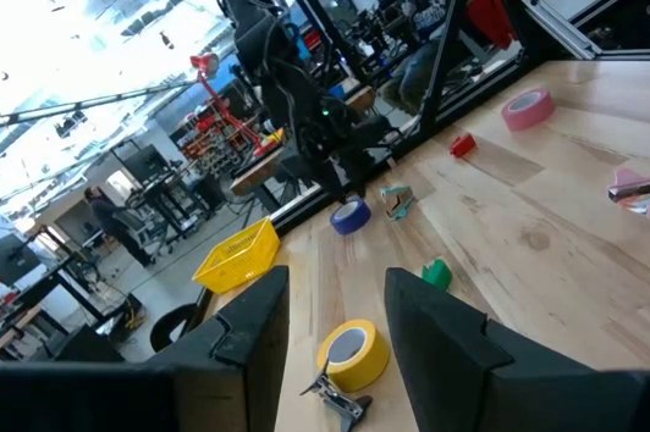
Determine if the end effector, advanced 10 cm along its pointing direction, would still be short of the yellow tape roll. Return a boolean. true
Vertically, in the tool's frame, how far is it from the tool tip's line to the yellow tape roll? down: 16.6 cm
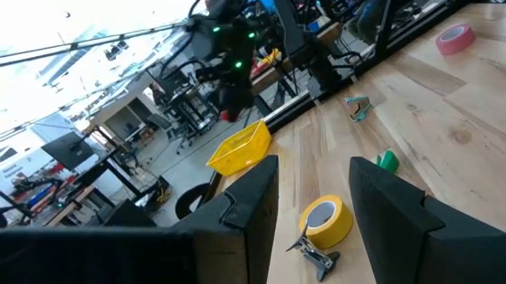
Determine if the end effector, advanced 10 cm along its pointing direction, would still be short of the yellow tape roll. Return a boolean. true
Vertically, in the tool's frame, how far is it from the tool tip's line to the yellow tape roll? down: 16.5 cm
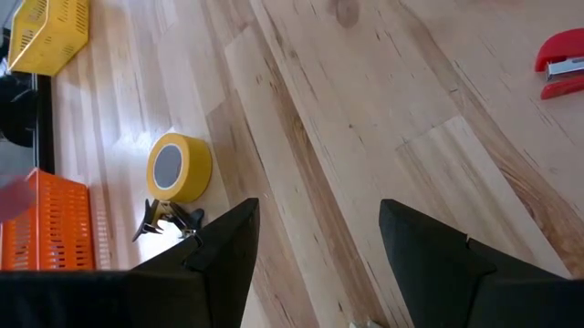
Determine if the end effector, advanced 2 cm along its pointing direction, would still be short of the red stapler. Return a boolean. true
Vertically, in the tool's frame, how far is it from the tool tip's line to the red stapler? up: 5.7 cm
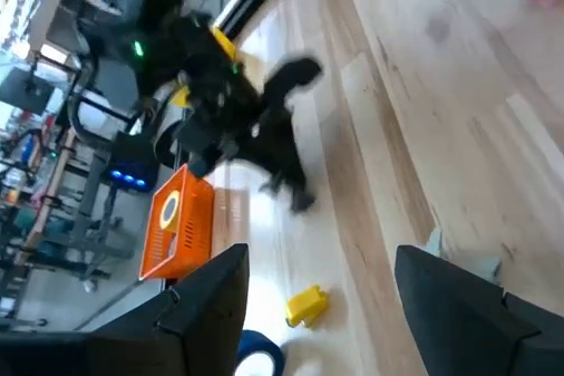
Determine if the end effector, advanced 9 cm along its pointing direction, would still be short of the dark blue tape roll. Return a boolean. true
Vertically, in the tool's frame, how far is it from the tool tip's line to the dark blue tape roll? down: 16.3 cm
